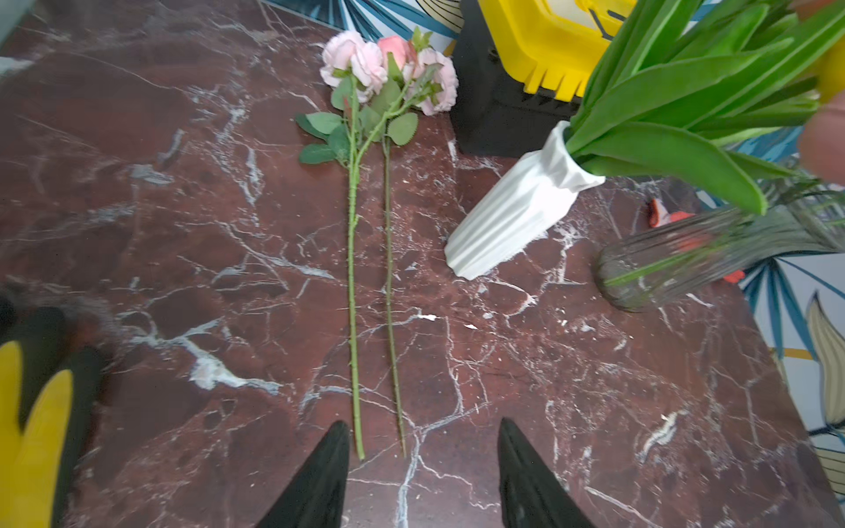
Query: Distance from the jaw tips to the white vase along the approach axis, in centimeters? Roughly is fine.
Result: 18
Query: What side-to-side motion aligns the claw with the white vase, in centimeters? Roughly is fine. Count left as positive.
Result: -8
